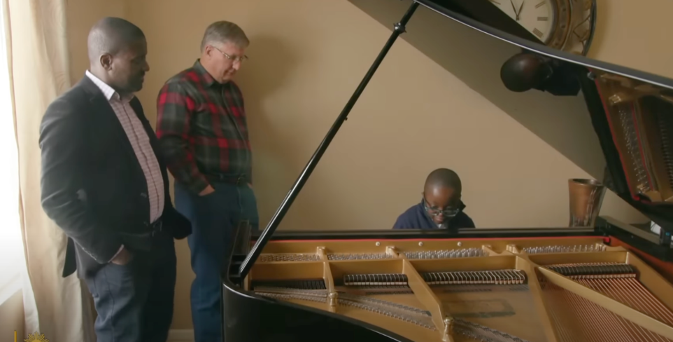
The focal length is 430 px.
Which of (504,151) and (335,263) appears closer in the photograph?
(335,263)

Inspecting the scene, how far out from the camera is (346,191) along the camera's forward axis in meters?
2.22

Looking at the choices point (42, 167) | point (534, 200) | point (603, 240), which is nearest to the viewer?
point (42, 167)

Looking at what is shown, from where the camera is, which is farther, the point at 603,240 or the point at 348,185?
the point at 348,185

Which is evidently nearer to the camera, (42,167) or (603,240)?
(42,167)

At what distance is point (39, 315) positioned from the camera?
1.36 meters

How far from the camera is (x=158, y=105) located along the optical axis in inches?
66.2

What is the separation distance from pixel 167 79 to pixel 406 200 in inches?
51.6

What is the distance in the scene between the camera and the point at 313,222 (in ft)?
7.32

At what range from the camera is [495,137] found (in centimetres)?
230

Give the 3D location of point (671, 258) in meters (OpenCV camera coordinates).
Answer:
(0.98, 0.26, 1.27)

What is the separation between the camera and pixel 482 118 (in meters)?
2.27

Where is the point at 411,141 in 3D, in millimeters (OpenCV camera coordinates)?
(386, -150, 2224)

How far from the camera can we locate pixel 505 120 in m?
2.29

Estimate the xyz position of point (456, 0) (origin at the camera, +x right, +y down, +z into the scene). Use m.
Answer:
(0.29, -0.41, 1.03)

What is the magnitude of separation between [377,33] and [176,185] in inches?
46.1

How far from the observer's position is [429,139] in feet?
7.34

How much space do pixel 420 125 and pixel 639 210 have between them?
3.71 ft

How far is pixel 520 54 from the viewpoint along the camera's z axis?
102 centimetres

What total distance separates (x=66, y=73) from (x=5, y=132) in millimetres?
237

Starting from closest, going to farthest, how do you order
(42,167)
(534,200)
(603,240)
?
(42,167)
(603,240)
(534,200)

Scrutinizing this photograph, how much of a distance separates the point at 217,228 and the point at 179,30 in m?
0.89

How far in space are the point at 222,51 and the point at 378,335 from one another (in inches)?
52.2
